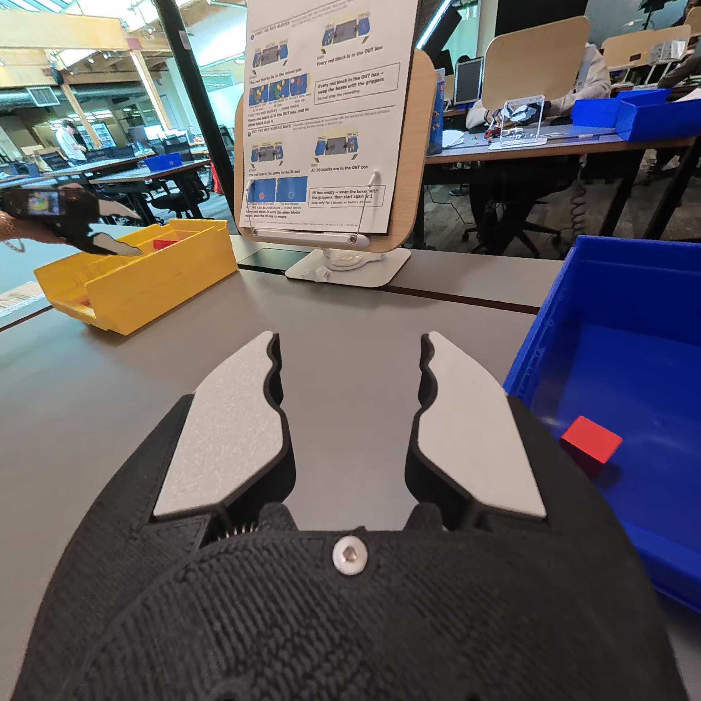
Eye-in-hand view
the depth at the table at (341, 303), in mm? 488 mm
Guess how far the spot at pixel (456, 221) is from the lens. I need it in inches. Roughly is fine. 110 in
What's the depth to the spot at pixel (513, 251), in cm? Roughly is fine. 212 cm
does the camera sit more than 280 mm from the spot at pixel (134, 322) yes
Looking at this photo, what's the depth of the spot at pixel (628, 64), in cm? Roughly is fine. 248 cm
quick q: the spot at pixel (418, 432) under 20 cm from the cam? yes
